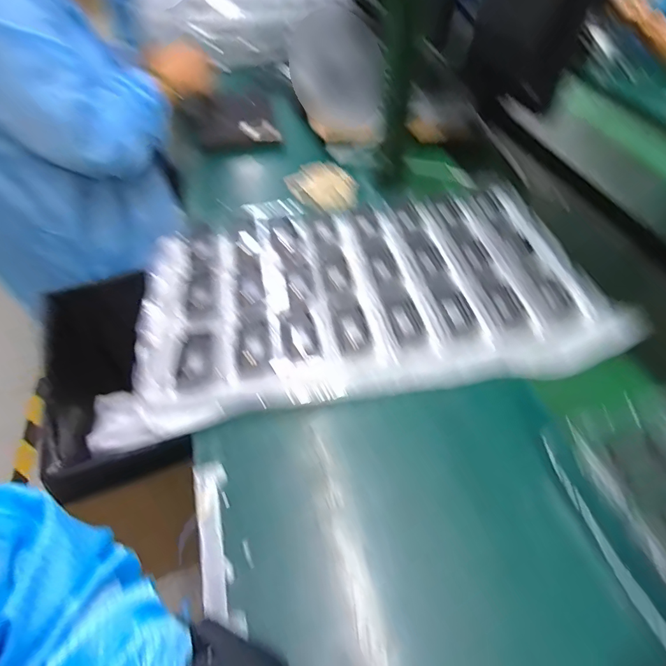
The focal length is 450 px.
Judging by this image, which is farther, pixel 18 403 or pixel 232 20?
pixel 18 403

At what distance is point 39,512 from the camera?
12.16 inches

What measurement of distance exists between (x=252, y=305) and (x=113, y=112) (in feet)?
1.337

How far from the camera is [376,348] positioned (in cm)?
49.6

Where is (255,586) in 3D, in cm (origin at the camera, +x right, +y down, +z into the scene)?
(-6.3, 20.7, 38.0)

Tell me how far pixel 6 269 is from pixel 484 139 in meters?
1.028

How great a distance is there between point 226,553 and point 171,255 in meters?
0.365

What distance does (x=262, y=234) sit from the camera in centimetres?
61.2

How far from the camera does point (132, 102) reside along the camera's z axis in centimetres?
69.8

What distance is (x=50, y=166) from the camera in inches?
29.19

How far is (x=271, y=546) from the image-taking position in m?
0.396

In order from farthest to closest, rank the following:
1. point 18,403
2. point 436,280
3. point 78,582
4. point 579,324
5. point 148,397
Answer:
1. point 18,403
2. point 436,280
3. point 579,324
4. point 148,397
5. point 78,582

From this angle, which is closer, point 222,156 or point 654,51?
point 222,156

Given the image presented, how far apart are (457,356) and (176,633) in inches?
13.59

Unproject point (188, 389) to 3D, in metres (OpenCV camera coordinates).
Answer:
(-0.142, 0.056, 0.455)

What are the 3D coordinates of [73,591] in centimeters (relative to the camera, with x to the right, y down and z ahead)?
(-15.9, 15.8, 28.9)

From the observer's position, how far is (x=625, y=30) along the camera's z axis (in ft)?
3.396

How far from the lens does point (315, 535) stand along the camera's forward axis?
0.403 meters

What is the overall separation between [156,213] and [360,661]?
30.36 inches

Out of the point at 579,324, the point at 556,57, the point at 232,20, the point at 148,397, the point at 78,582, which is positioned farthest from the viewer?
the point at 232,20

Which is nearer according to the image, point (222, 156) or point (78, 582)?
point (78, 582)

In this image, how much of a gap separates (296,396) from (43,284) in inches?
32.04

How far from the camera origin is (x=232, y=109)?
3.059 feet
